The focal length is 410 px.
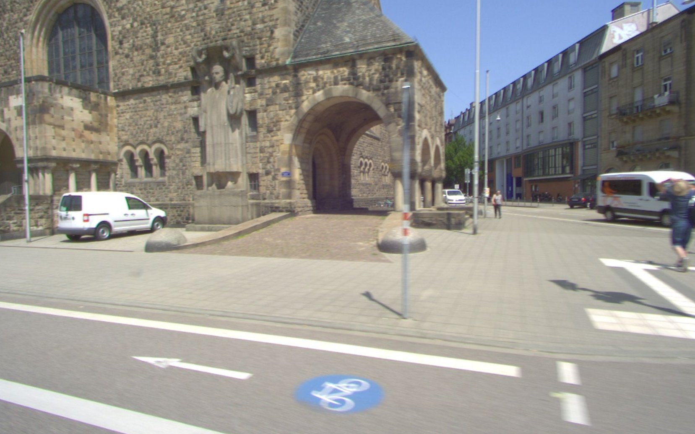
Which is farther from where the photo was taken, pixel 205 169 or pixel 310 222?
pixel 205 169

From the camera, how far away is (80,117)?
64.1 feet

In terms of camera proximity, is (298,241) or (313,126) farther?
(313,126)

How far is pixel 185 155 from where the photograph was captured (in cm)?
1979

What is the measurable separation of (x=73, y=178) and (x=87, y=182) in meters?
0.91

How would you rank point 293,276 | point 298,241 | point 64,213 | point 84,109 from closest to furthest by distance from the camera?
point 293,276, point 298,241, point 64,213, point 84,109

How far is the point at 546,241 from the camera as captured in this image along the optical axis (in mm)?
12164

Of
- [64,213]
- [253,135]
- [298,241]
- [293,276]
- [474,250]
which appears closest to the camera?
[293,276]

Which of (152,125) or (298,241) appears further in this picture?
(152,125)

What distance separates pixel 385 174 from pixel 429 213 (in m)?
22.0

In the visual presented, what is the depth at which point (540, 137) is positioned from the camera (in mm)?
58791

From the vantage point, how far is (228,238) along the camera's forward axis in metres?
13.7

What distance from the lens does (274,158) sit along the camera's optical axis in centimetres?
1793

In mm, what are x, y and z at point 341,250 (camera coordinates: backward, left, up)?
(-11411, 173, -887)

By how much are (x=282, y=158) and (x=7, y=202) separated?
1132 cm

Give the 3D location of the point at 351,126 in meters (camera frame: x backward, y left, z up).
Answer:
(-22.17, -0.21, 4.72)

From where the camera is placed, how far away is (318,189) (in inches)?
872

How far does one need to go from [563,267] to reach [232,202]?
13.6m

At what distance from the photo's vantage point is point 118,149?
2138cm

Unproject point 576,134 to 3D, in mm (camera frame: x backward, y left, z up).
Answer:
(-50203, -27735, 9670)

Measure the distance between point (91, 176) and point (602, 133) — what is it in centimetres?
4819

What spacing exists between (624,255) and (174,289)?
1023 centimetres

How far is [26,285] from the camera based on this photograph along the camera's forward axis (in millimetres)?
8025
